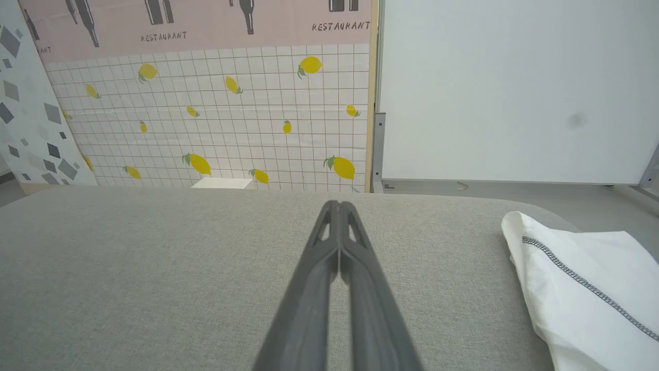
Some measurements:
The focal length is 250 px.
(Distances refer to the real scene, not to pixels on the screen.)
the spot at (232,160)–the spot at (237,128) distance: 136mm
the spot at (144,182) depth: 1123mm
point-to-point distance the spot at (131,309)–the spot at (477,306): 331mm
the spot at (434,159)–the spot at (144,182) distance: 1278mm
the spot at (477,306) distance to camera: 233mm
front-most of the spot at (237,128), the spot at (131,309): The spot at (131,309)
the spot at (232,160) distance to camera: 1007mm
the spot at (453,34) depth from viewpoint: 862mm
